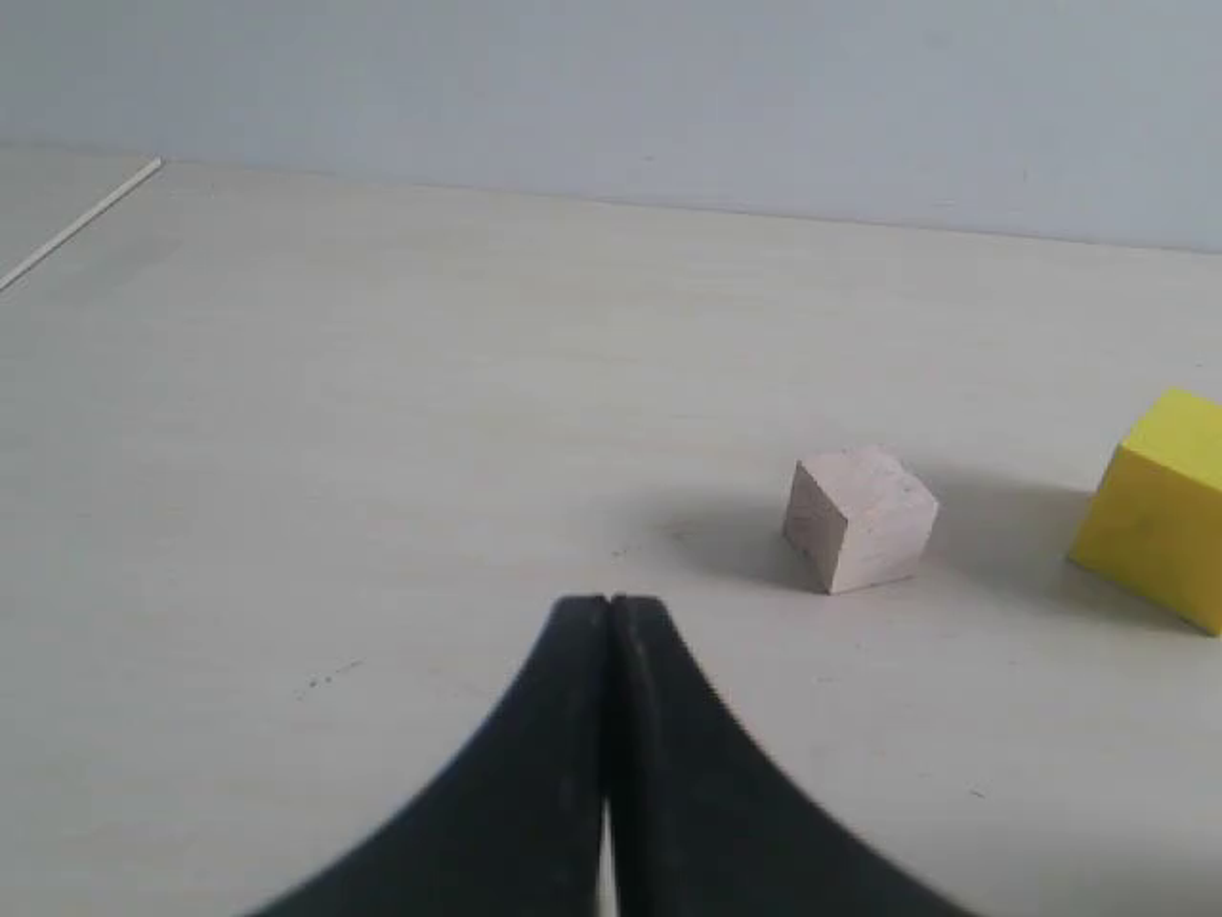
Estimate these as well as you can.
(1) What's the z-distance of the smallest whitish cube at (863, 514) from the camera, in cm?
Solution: 35 cm.
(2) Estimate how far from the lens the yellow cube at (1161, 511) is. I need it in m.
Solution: 0.35 m.
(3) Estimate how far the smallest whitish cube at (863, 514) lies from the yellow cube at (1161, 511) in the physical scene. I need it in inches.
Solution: 4 in.
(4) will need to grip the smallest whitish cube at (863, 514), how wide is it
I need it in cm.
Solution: 6 cm.
